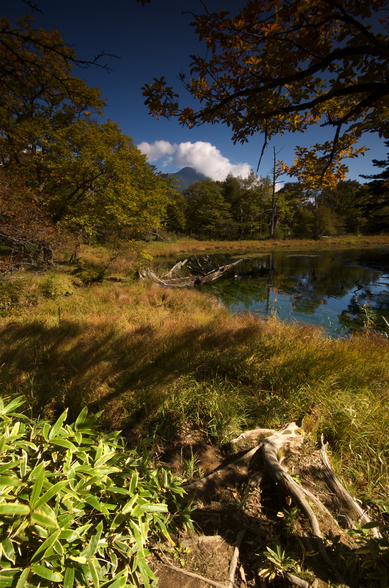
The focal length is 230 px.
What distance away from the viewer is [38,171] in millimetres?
10914

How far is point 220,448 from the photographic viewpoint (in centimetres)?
250

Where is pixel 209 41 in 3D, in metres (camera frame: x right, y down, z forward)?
(0.18, -2.93, 2.68)

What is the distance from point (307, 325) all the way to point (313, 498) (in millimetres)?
4300

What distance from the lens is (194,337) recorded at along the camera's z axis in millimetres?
4867

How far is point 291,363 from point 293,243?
37.6m

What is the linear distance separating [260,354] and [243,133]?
11.3 feet

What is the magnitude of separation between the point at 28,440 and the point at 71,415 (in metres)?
1.79

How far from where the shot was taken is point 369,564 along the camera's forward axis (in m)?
1.14

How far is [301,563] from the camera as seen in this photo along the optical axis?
56.4 inches

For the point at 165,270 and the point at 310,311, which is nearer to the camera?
the point at 310,311

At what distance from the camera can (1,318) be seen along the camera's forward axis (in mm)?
5887

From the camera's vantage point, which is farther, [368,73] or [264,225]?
[264,225]

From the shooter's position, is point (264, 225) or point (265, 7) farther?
point (264, 225)

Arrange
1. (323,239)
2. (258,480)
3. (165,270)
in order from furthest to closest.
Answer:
1. (323,239)
2. (165,270)
3. (258,480)

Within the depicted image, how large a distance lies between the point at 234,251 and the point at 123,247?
67.4ft

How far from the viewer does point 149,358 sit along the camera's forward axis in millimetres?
4273

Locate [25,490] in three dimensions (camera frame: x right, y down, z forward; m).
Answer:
(-0.73, 0.85, 1.00)

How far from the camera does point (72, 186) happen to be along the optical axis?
427 inches

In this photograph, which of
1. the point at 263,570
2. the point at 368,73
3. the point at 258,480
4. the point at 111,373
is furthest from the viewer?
the point at 111,373

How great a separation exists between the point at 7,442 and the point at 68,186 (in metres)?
12.2

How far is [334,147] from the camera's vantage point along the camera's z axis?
2.79 meters

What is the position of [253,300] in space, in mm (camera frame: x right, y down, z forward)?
(2720, 279, 10641)
